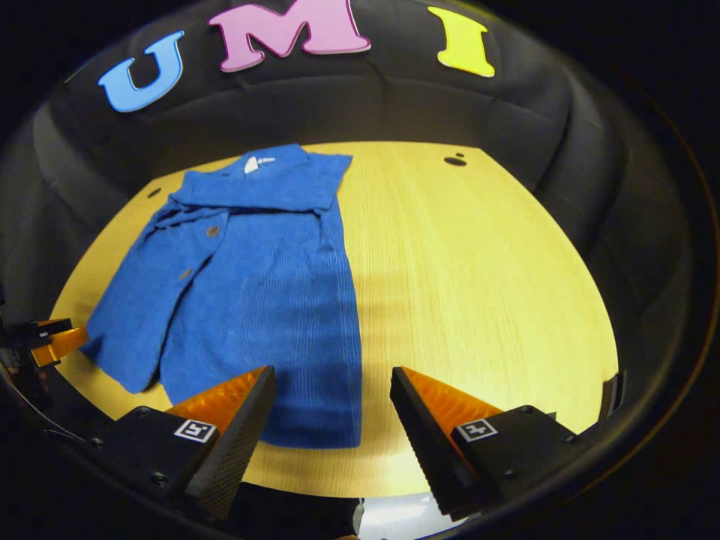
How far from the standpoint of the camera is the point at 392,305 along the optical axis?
9.33 inches

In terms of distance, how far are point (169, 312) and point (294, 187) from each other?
0.294 meters

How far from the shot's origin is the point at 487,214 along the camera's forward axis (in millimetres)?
346

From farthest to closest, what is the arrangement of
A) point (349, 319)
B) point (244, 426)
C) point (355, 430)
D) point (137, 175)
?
point (137, 175) > point (349, 319) > point (355, 430) > point (244, 426)

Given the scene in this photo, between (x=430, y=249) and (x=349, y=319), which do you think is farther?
(x=430, y=249)

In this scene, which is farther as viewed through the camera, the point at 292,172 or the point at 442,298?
the point at 292,172

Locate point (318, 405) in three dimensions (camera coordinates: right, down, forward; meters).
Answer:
(-0.029, 0.123, 0.161)

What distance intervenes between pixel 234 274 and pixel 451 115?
0.660 metres

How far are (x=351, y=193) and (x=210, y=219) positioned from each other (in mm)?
238

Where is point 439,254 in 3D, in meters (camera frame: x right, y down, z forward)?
(0.098, -0.022, 0.285)

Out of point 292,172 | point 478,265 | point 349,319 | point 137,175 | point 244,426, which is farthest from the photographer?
point 137,175

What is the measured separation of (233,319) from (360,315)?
12.9cm

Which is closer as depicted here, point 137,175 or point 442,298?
point 442,298

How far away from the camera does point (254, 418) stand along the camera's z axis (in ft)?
0.286

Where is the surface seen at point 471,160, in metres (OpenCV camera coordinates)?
(0.297, -0.313, 0.508)

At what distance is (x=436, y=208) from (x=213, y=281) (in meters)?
0.337

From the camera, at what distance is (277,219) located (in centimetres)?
32.3

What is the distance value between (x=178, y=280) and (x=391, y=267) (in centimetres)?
26.4

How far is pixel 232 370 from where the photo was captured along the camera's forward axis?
0.175 meters

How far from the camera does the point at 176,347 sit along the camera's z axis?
18.2 centimetres

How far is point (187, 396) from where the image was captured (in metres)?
0.147

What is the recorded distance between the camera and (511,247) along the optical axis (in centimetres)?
29.7

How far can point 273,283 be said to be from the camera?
0.803 feet
